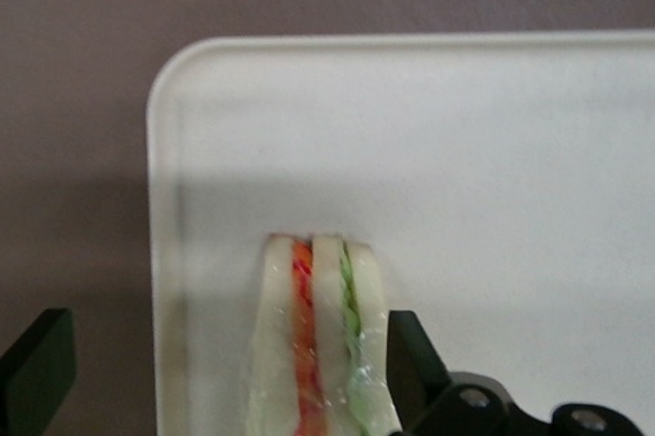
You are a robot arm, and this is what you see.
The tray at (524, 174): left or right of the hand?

right

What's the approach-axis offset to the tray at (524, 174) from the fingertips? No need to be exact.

approx. 65 mm

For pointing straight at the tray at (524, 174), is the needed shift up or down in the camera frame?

up

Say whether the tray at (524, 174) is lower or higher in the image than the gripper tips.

higher

